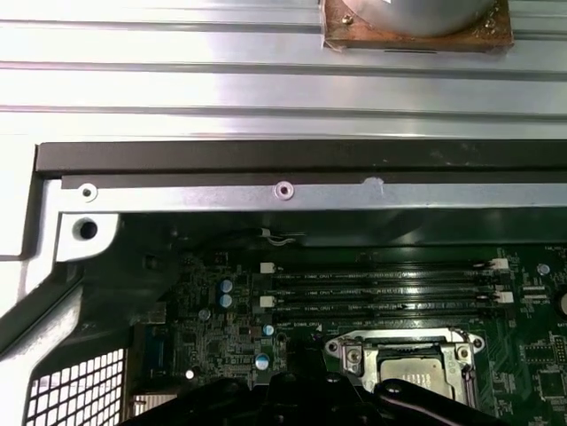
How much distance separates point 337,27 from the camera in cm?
29.0

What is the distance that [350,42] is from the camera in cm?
28.9

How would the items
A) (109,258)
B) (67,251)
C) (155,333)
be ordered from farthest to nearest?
1. (155,333)
2. (109,258)
3. (67,251)

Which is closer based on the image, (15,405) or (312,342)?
(15,405)

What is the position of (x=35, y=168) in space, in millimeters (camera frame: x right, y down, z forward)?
(-63, -13, 89)

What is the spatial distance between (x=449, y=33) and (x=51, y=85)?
1.070 ft

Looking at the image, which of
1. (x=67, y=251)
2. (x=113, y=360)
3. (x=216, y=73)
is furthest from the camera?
(x=216, y=73)

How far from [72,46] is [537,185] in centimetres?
33.4

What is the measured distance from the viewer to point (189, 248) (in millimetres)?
232

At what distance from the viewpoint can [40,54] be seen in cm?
28.1

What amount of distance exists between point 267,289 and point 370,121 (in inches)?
6.05

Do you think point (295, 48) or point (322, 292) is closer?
point (322, 292)

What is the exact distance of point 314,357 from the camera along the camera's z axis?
0.134 metres

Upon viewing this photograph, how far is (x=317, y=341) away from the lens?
22.6cm

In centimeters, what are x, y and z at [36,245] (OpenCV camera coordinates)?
(-6.2, 0.7, 8.7)

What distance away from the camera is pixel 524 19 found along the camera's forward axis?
0.985 ft

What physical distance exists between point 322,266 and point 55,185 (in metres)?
0.174

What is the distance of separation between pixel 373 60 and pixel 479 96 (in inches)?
3.58

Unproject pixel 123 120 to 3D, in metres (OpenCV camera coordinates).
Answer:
(-0.122, -0.075, 0.269)

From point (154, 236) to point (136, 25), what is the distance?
0.233 metres

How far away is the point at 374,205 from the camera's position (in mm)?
90

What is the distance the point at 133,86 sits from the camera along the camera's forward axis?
0.903ft
